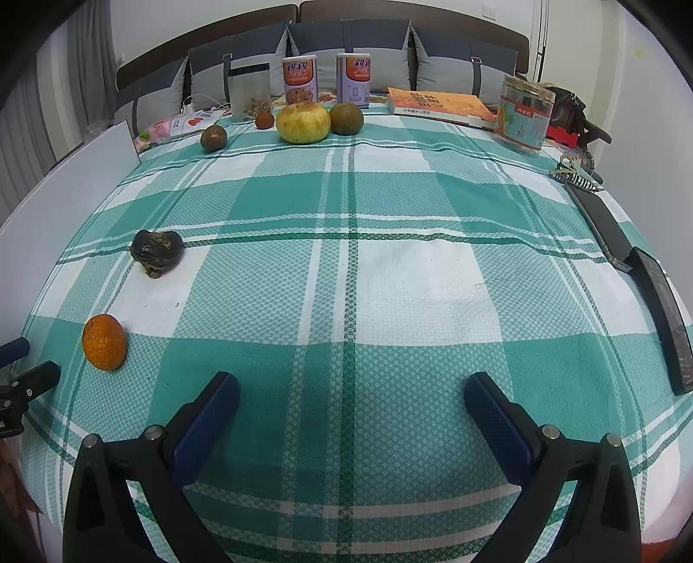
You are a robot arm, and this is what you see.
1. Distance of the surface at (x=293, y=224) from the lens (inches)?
7.0 in
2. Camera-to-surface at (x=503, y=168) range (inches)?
10.1 in
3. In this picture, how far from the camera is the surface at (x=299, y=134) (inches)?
10.6 in
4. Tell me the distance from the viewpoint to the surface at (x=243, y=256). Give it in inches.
6.3 in
